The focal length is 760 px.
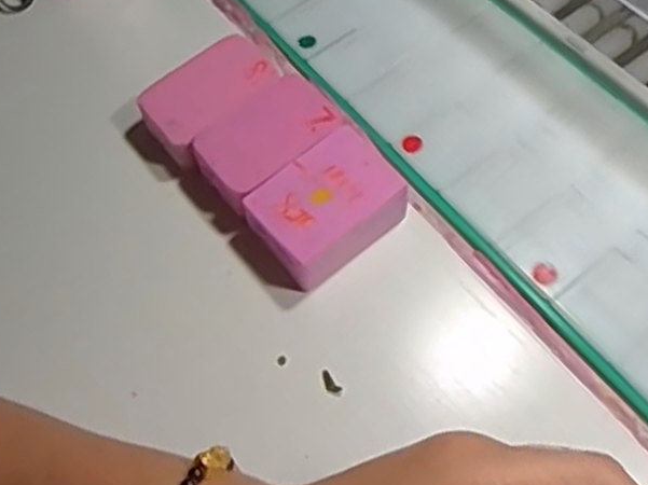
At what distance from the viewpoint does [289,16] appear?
0.448 metres

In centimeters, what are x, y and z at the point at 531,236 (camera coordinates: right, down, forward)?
(10.1, -0.4, 37.7)

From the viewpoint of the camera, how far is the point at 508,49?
1.410 feet

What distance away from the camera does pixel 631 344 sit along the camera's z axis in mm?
353

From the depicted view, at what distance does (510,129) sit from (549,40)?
73 millimetres

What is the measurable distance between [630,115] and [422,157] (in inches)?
4.48

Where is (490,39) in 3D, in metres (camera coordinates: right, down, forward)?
(0.096, -0.118, 0.432)

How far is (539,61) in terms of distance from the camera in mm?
426

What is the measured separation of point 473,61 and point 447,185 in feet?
0.273

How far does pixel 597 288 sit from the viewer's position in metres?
0.364

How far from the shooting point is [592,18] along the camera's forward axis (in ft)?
1.472

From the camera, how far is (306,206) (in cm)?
36.1

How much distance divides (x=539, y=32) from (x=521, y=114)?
6.6 cm

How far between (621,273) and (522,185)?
63mm

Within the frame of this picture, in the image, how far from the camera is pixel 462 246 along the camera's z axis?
385 millimetres

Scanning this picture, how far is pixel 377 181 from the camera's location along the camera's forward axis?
0.368 m

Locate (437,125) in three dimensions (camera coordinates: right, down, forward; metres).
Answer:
(0.061, -0.064, 0.408)
